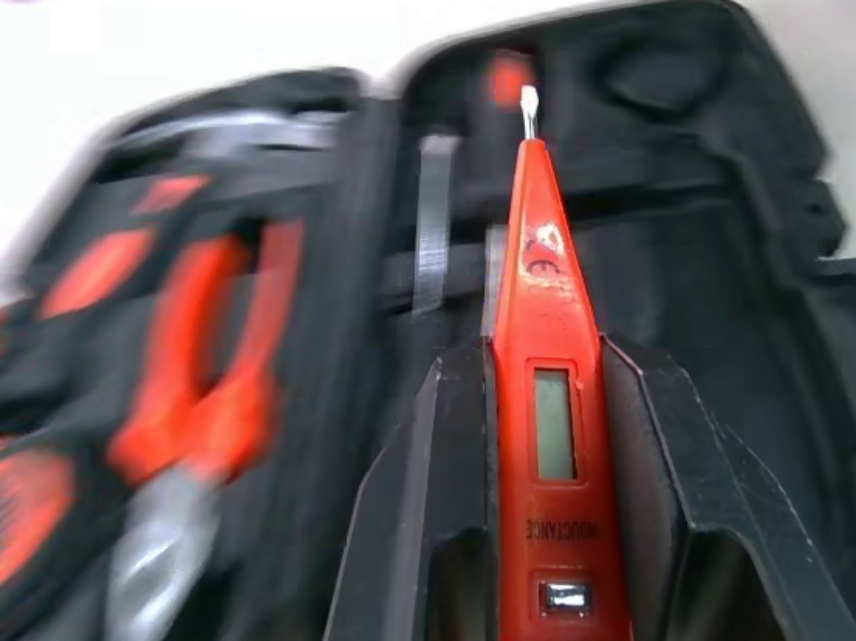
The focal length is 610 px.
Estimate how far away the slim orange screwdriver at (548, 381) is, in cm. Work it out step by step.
Real span ~ 1.5 cm
Opposite edges: (495, 383), (602, 380)
Span in the image = sqrt((602 - 495)**2 + (383 - 380)**2) = 107 px
Depth = focal length * real span / span in the image = 610 * 1.5 / 107 = 8.6 cm
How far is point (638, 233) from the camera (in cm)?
18.6
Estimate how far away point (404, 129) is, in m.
0.23
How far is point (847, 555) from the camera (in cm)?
13.0
